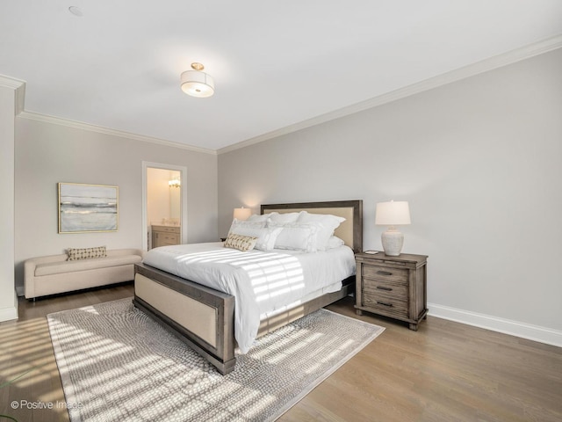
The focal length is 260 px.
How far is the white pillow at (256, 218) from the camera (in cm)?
408.6
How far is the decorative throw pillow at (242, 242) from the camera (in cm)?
319.9
